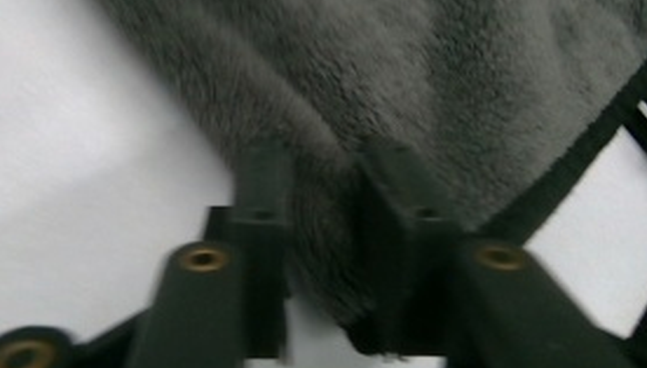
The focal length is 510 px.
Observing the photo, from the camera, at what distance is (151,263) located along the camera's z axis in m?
0.110

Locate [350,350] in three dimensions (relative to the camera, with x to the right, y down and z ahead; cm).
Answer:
(0.6, 3.9, 12.3)

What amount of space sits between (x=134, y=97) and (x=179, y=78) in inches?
0.70

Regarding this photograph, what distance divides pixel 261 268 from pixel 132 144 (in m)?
0.058

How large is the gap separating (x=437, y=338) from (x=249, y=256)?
3.2 cm

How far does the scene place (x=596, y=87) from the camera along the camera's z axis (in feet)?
0.589

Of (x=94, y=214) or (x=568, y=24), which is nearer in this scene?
(x=94, y=214)

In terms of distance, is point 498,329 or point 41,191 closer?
point 498,329

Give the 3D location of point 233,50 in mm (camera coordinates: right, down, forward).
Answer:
(-21, -32, 117)

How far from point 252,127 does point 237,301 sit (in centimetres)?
5.5

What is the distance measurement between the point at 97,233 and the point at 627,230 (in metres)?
0.153

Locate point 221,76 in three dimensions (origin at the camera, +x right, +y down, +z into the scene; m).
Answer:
(-0.023, -0.024, 0.112)

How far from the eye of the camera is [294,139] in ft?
0.361

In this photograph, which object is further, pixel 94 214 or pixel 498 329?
pixel 94 214

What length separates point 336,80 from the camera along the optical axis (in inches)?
5.06

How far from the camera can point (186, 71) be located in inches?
4.30

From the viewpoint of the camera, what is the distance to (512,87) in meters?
0.154

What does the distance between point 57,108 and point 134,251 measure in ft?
0.124

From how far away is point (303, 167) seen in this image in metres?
0.106

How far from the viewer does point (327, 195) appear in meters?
0.102

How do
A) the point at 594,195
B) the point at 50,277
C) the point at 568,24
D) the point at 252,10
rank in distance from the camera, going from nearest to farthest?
1. the point at 50,277
2. the point at 252,10
3. the point at 594,195
4. the point at 568,24

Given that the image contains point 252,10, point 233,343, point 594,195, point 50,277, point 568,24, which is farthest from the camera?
point 568,24

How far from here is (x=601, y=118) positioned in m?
0.174
